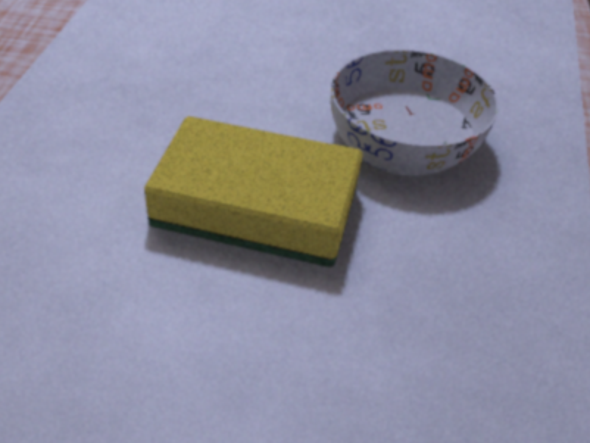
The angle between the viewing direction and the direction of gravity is 46°.
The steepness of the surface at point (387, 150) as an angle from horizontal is 81°.
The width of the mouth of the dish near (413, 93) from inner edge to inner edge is 9.4 centimeters.
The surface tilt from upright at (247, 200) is 89°.
